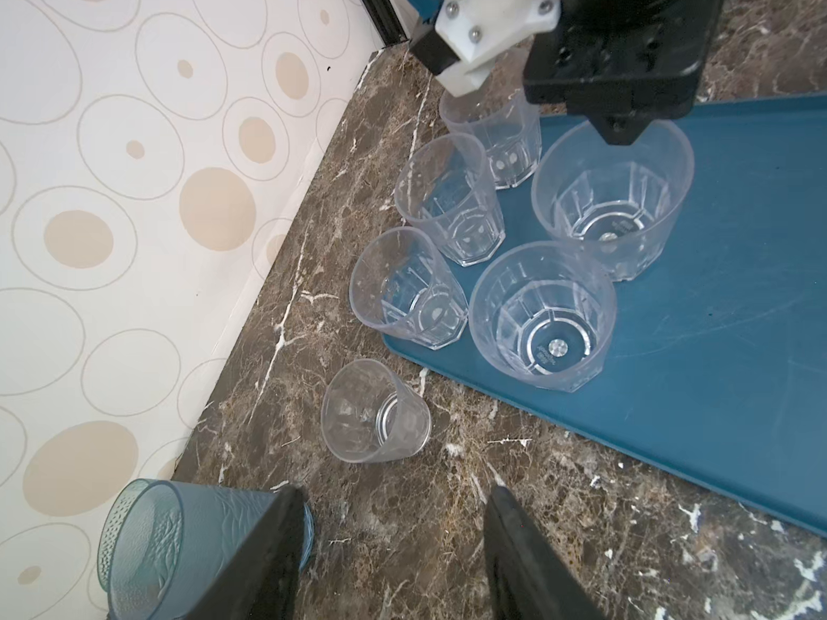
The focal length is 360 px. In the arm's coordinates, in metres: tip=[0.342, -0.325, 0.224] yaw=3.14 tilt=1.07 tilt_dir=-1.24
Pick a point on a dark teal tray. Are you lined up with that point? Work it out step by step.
Dark teal tray: at (749, 389)
Spot straight below the gripper: (547, 507)
Gap right in the picture: about 0.132 m
Gap up in the picture: about 0.058 m
Picture right, in the arm's axes = (cos(yaw), sin(yaw)) = (cos(3.14), sin(3.14)) = (-1.000, 0.002)
Picture up, in the arm's axes = (-sin(yaw), cos(yaw)) = (-0.002, -1.000)
Move = gap right * picture right + gap up * picture up = 0.132 * (-1.000, 0.002) + 0.058 * (-0.002, -1.000) = (-0.132, -0.058) m
New position = tip + move = (0.342, -0.325) + (-0.132, -0.058) = (0.210, -0.383) m
Distance to move = sqrt((-0.132)^2 + (-0.058)^2) = 0.144 m
Lined up (within 0.02 m)? 0.144 >= 0.02, so no
